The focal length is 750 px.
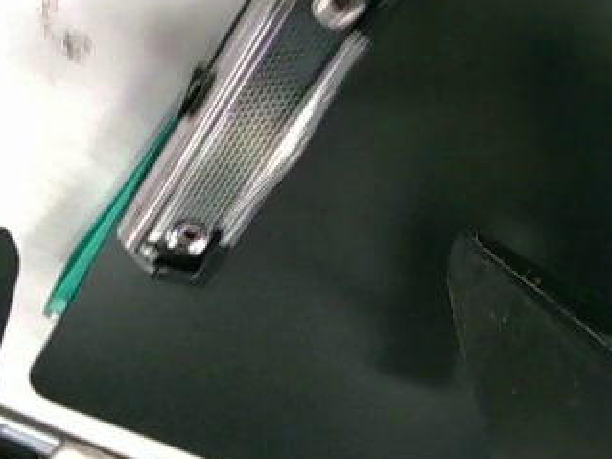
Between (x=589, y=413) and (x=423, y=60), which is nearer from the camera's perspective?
(x=589, y=413)

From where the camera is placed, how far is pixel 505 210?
0.666ft

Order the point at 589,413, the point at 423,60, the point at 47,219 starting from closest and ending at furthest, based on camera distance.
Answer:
the point at 589,413
the point at 423,60
the point at 47,219

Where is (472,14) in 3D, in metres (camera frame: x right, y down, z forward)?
(0.038, -0.049, 0.171)

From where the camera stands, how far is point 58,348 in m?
0.215

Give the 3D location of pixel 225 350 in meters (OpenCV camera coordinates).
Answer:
(-0.024, 0.035, 0.222)

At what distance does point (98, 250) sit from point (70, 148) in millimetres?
28

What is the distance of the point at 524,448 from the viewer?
0.115 m

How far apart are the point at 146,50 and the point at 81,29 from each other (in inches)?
0.64

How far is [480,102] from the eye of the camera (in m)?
0.184

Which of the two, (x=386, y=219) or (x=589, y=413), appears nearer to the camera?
(x=589, y=413)

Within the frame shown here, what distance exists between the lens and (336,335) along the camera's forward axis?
0.731 ft

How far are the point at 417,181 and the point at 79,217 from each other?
0.308 feet

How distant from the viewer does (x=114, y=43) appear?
0.177 m

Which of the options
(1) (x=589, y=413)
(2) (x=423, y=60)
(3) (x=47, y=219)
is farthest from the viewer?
(3) (x=47, y=219)

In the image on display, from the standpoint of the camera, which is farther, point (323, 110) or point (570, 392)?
point (323, 110)

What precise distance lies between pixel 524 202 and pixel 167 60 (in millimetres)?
100

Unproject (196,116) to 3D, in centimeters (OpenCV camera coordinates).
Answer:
(-2.6, -2.7, 17.7)

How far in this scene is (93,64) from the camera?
18.0 centimetres

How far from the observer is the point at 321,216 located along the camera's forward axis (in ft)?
0.655

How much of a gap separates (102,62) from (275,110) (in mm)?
44

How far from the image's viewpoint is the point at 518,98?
18.4 cm

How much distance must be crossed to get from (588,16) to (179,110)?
0.098 metres
